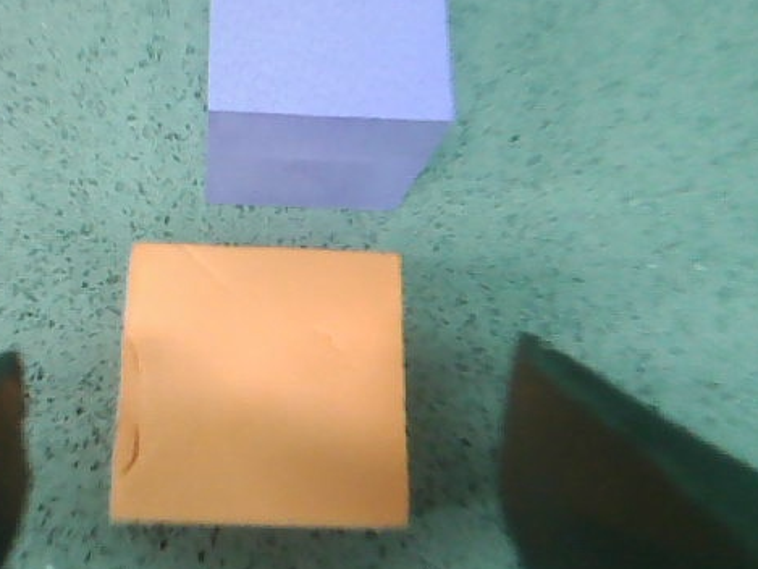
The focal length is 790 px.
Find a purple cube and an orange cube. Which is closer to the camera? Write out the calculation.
Purple cube: pixel (332, 109), depth ≈ 19.5 cm
Orange cube: pixel (264, 400), depth ≈ 17.0 cm
Depths: 17.0 < 19.5
Closer: orange cube
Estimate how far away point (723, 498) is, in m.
0.07
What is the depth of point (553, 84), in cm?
27.3
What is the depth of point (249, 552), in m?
0.21
